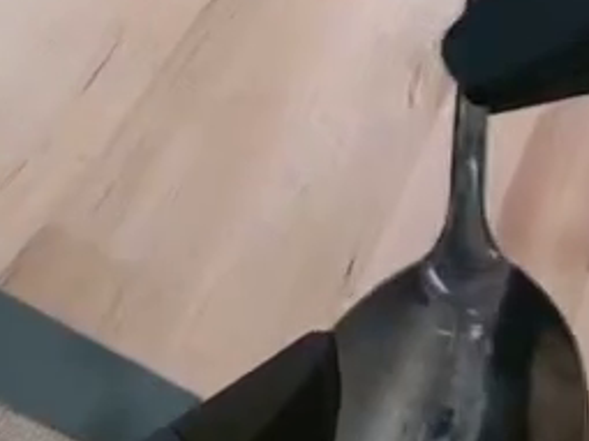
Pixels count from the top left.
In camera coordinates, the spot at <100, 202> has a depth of 24.0 cm.
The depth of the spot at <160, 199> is 24.7 cm.
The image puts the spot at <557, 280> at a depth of 30.2 cm.
